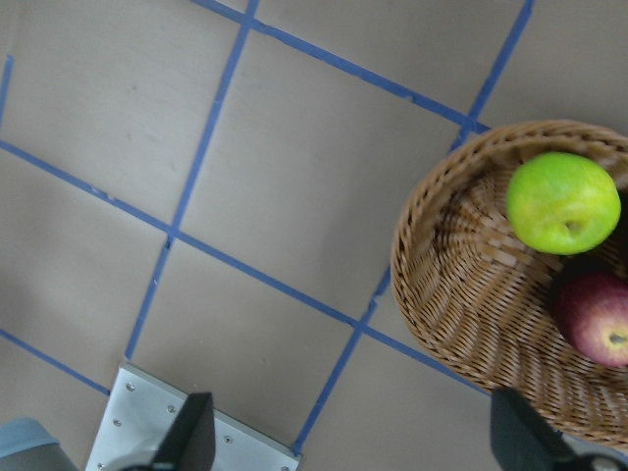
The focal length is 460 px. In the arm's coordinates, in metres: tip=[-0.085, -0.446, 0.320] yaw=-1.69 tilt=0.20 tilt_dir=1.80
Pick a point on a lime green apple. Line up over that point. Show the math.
Lime green apple: pixel (563, 206)
Spot straight below the gripper: (387, 233)
Gap right in the image ≈ 0.138 m
Gap up in the image ≈ 0.040 m
Image right, in the arm's axes = (cos(yaw), sin(yaw)) = (cos(-1.69), sin(-1.69)) = (-0.119, -0.993)
Image up, in the arm's axes = (-sin(yaw), cos(yaw)) = (0.993, -0.119)
Move = gap right * image right + gap up * image up = 0.138 * (-0.119, -0.993) + 0.040 * (0.993, -0.119) = (0.023, -0.142) m
New position = tip + move = (-0.085, -0.446) + (0.023, -0.142) = (-0.062, -0.588) m
Length of the move = sqrt(0.023^2 + (-0.142)^2) = 0.144 m
Lined up already (within 0.02 m)? 0.144 >= 0.02, so no
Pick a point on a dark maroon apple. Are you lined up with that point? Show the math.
Dark maroon apple: pixel (590, 311)
Spot straight below the gripper: (387, 233)
Gap right in the image ≈ 0.174 m
Gap up in the image ≈ -0.053 m
Image right, in the arm's axes = (cos(yaw), sin(yaw)) = (cos(-1.69), sin(-1.69)) = (-0.119, -0.993)
Image up, in the arm's axes = (-sin(yaw), cos(yaw)) = (0.993, -0.119)
Move = gap right * image right + gap up * image up = 0.174 * (-0.119, -0.993) + (-0.053) * (0.993, -0.119) = (-0.073, -0.166) m
New position = tip + move = (-0.085, -0.446) + (-0.073, -0.166) = (-0.158, -0.612) m
Length of the move = sqrt((-0.073)^2 + (-0.166)^2) = 0.181 m
Lined up (within 0.02 m)? 0.181 >= 0.02, so no
